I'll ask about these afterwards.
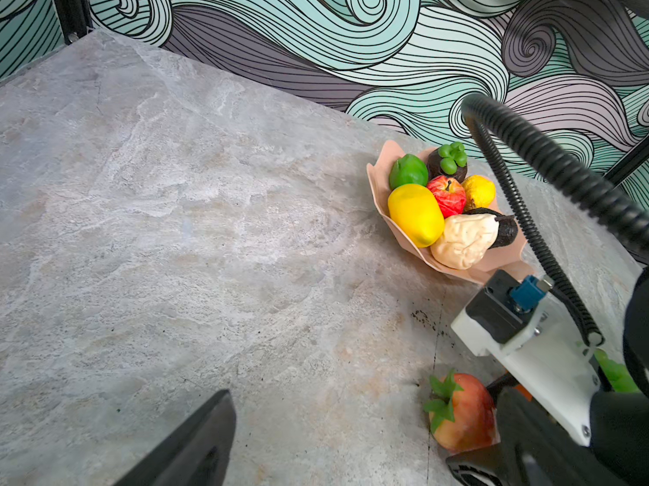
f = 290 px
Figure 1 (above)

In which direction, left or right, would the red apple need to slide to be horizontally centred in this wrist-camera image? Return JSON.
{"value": "left"}
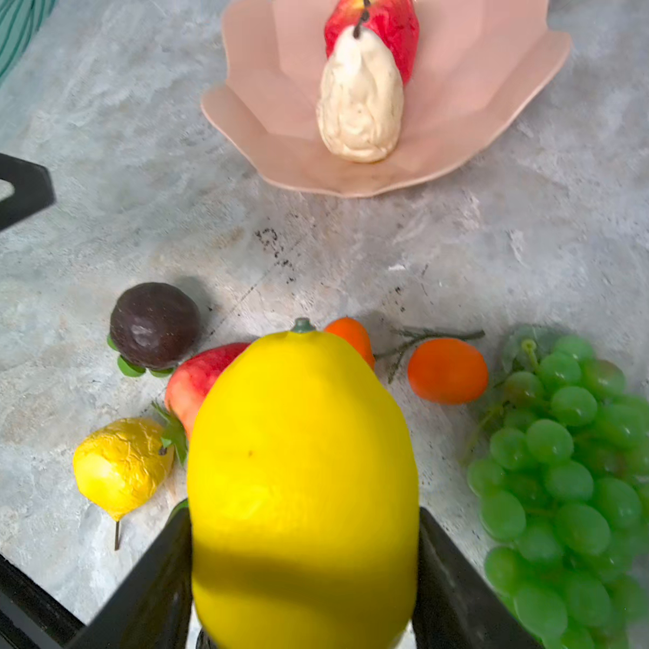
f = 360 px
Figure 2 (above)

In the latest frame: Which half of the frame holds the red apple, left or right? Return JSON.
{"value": "left"}
